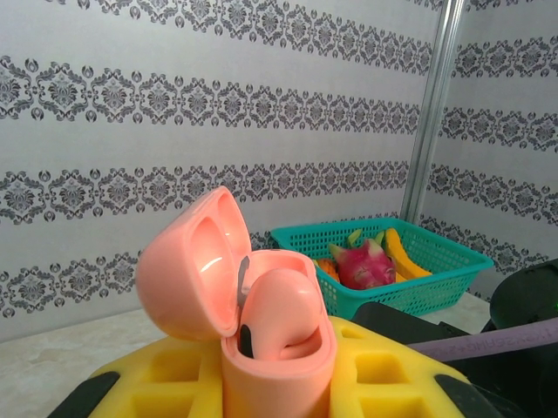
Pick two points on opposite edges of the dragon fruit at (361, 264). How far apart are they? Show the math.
Actual size ≈ 9.4 cm
Edges: (339, 268), (391, 260)
Size in pixels = √((391 − 339)² + (268 − 260)²) = 53 px
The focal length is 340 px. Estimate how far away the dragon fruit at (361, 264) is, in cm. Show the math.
Distance = focal length × actual size / size in pixels = 340 × 9.4 / 53 = 60.3 cm
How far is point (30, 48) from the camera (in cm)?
40.0
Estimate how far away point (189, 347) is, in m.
0.07
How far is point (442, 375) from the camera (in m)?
0.06
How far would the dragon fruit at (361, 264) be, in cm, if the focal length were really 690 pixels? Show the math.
Distance = focal length × actual size / size in pixels = 690 × 9.4 / 53 = 122.4 cm
